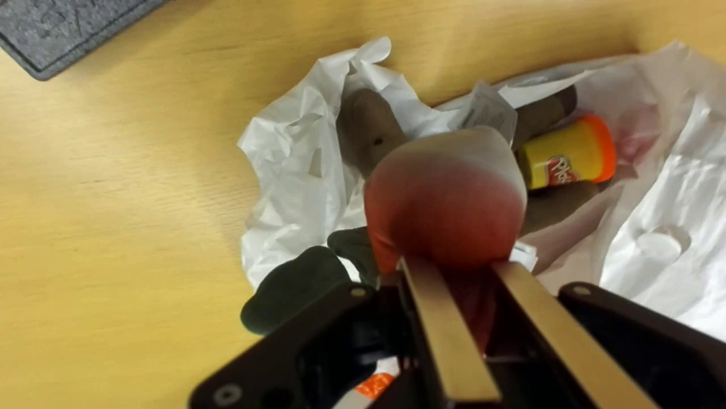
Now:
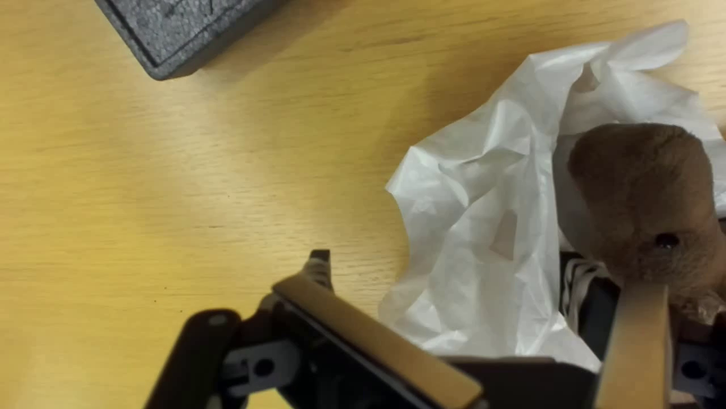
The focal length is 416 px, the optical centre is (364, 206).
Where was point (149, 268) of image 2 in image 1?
[43, 219]
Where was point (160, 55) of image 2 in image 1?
[41, 63]
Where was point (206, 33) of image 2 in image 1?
[78, 50]
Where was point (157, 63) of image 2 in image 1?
[40, 69]
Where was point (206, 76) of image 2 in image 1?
[76, 70]
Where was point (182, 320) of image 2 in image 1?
[79, 256]
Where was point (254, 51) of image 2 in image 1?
[114, 52]
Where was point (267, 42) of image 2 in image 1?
[124, 46]
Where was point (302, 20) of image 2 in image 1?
[149, 33]
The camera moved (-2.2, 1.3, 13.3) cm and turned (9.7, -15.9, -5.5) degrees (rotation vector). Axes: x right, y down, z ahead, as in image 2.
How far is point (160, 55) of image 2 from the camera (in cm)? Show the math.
In image 1: (41, 63)
Lens distortion: small
Corrected for the turn = (41, 63) rotated by (-9.7, 15.9, 5.5) degrees = (214, 133)
Shift in y = 133 - 55 = 78 px
Pixels from centre = 133 - 206 = -73 px
Depth = (focal length * move down - pixels from centre * move ahead) / shift = (416 * 1.3 - (-73) * 13.3) / 78 = (540.8 - (-970.9)) / 78 = 1511.7 / 78 = 19.4 cm
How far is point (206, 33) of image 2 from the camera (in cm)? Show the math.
In image 1: (78, 50)
Lens distortion: small
Corrected for the turn = (78, 50) rotated by (-9.7, 15.9, 5.5) degrees = (242, 124)
Shift in y = 124 - 33 = 91 px
Pixels from centre = 124 - 206 = -82 px
Depth = (focal length * move down - pixels from centre * move ahead) / shift = (416 * 1.3 - (-82) * 13.3) / 91 = (540.8 - (-1090.6)) / 91 = 1631.4 / 91 = 17.9 cm
